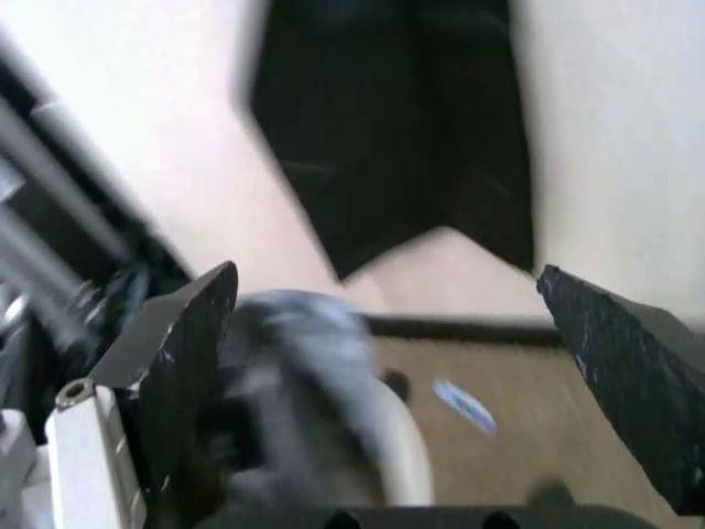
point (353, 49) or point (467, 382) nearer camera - Point (353, 49).
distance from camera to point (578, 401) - 51.2 centimeters.
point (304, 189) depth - 45.0 centimeters.
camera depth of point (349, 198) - 45.8 centimeters.
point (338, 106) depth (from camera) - 38.7 centimeters.
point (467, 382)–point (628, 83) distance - 40.7 centimeters.
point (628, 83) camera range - 31.0 centimeters.
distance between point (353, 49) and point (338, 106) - 5.0 centimeters.
